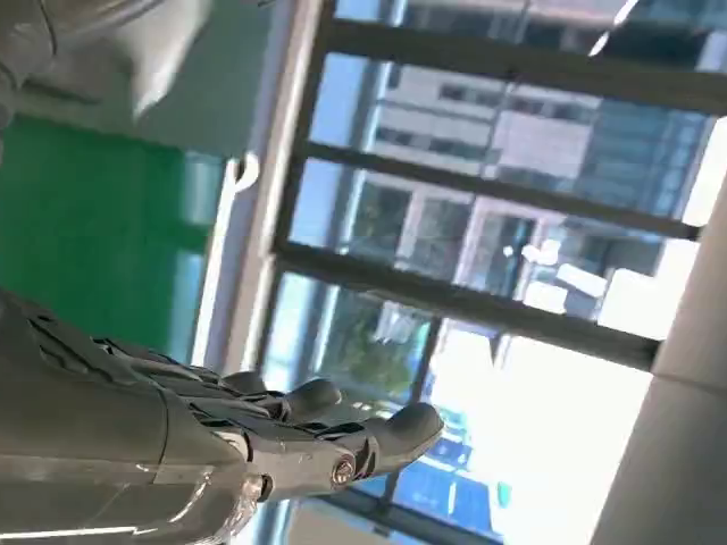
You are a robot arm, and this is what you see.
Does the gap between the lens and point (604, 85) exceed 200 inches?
no
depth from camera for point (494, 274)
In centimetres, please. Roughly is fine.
284 centimetres
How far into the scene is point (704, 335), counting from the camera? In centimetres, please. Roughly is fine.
244 centimetres
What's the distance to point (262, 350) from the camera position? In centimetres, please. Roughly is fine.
321 centimetres
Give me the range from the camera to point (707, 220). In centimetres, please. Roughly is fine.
241 centimetres
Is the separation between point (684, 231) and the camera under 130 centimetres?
no
